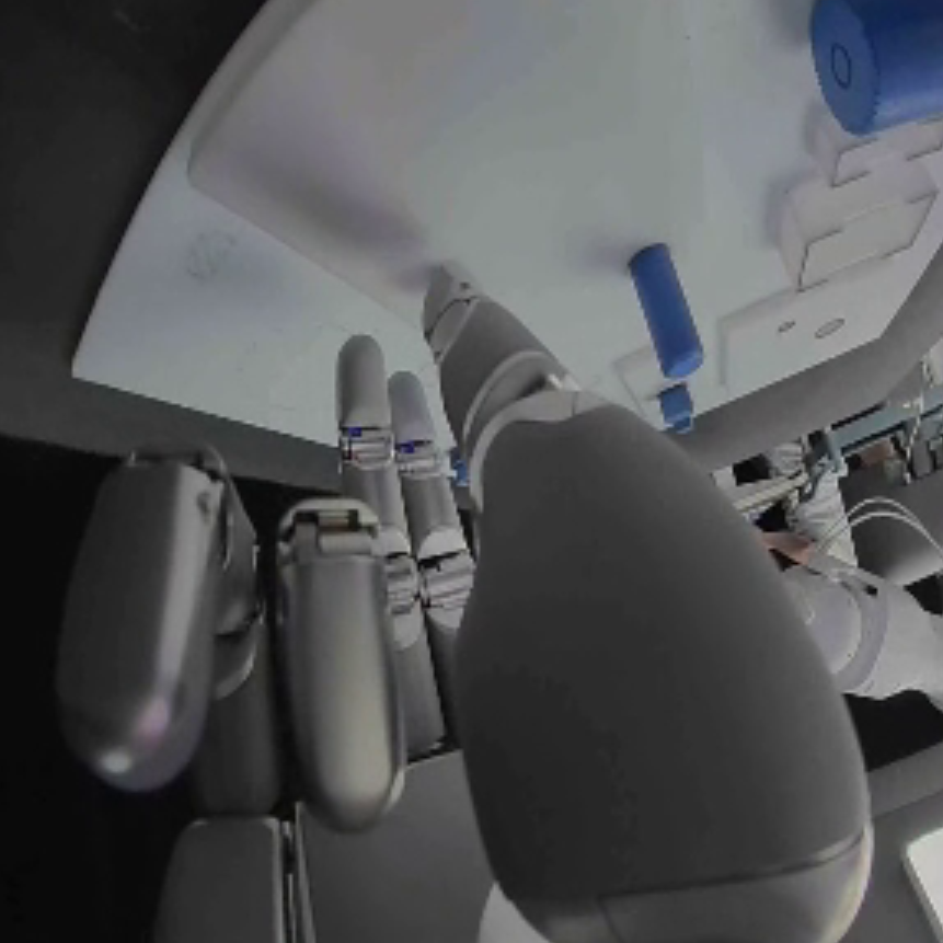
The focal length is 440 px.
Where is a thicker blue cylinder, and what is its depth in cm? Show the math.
Pixel: (655, 274)
Edge pixels: (647, 247), (686, 376)
Span in pixels = sqrt((686 - 647)^2 + (376 - 247)^2) = 135 px
Real span ≈ 4.4 cm
Distance = focal length * real span / span in pixels = 440 * 4.4 / 135 = 14.3 cm
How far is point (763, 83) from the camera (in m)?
0.101
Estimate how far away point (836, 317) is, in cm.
24.4
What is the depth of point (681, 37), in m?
0.089
